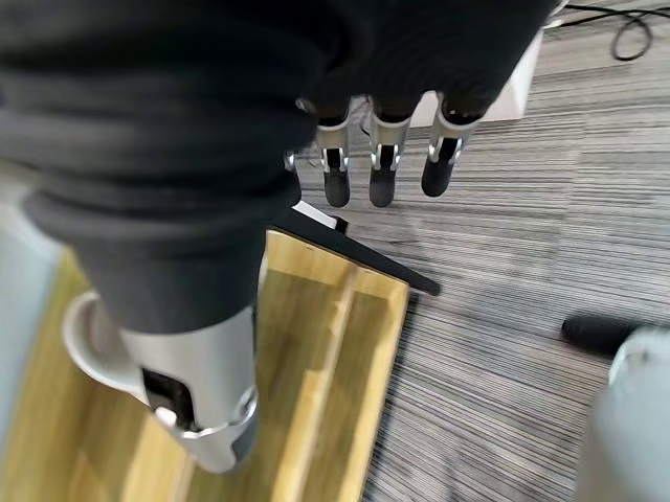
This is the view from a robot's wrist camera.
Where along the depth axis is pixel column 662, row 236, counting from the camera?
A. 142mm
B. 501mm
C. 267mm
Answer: B.
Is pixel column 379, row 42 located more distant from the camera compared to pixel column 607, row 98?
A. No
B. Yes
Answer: A.
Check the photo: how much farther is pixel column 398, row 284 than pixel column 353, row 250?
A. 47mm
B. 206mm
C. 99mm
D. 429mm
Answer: B.
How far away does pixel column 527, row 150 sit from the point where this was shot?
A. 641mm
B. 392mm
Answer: A.
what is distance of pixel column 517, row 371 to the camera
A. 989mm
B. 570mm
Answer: B.
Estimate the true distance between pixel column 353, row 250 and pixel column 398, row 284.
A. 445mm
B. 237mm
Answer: B.
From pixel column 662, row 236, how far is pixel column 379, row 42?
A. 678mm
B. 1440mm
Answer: A.
